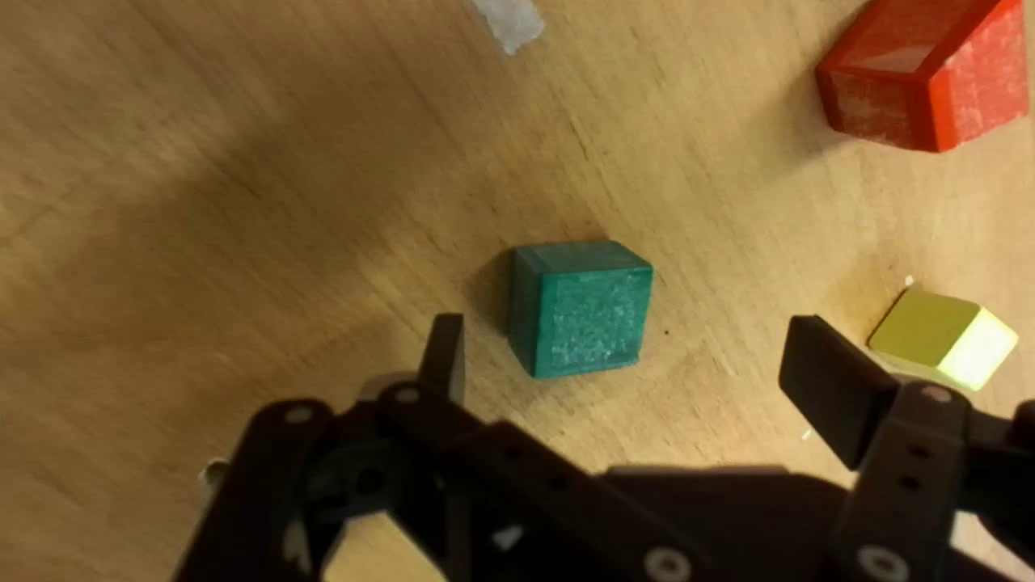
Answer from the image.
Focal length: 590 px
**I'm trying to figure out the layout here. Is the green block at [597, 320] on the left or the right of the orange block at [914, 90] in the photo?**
left

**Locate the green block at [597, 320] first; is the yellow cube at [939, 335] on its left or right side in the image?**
right

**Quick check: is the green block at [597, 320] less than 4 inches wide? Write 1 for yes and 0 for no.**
1

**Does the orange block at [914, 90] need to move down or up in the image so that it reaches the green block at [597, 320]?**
down

